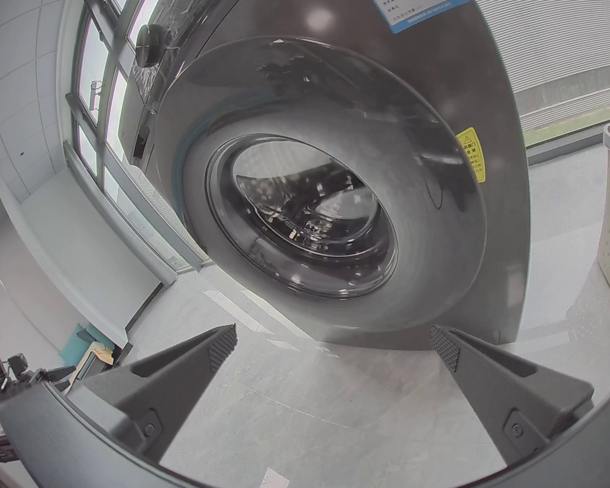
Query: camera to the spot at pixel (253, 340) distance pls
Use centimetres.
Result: 94.9 cm
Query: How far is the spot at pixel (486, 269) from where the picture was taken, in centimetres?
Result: 22.0 cm
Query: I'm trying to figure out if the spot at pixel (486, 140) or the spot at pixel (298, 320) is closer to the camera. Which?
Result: The spot at pixel (486, 140)
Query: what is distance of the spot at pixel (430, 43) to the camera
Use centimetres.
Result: 9.7 cm
